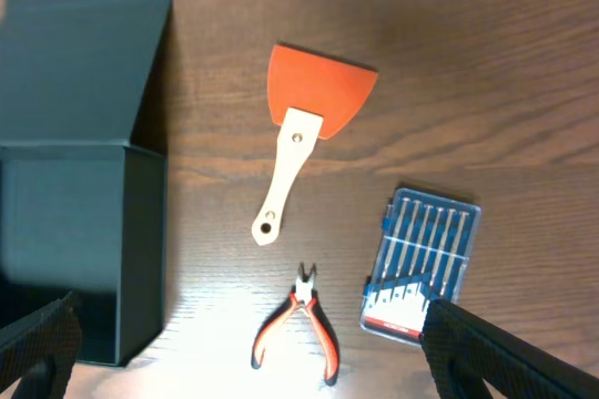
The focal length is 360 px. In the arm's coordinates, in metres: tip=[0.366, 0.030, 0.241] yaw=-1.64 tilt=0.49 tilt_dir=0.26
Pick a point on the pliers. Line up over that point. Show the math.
Pliers: at (301, 299)
Spot straight below the gripper: (293, 243)
Gap right in the image ≈ 0.008 m
Gap up in the image ≈ -0.053 m
Image right, in the arm's axes = (cos(yaw), sin(yaw)) = (cos(-1.64), sin(-1.64)) = (-0.069, -0.998)
Image up, in the arm's axes = (-sin(yaw), cos(yaw)) = (0.998, -0.069)
Move = gap right × image right + gap up × image up = 0.008 × (-0.069, -0.998) + (-0.053) × (0.998, -0.069) = (-0.053, -0.004) m
New position = tip + move = (0.366, 0.030) + (-0.053, -0.004) = (0.313, 0.026) m
Distance to move = √((-0.053)² + (-0.004)²) = 0.053 m
Lined up already (within 0.02 m)? 0.053 ≥ 0.02, so no
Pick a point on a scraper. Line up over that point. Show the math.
Scraper: at (321, 88)
Spot straight below the gripper: (293, 243)
Gap right in the image ≈ 0.025 m
Gap up in the image ≈ 0.145 m
Image right, in the arm's axes = (cos(yaw), sin(yaw)) = (cos(-1.64), sin(-1.64)) = (-0.069, -0.998)
Image up, in the arm's axes = (-sin(yaw), cos(yaw)) = (0.998, -0.069)
Move = gap right × image right + gap up × image up = 0.025 × (-0.069, -0.998) + 0.145 × (0.998, -0.069) = (0.143, -0.035) m
New position = tip + move = (0.366, 0.030) + (0.143, -0.035) = (0.509, -0.005) m
Distance to move = √(0.143² + (-0.035)²) = 0.147 m
Lined up already (within 0.02 m)? 0.147 ≥ 0.02, so no
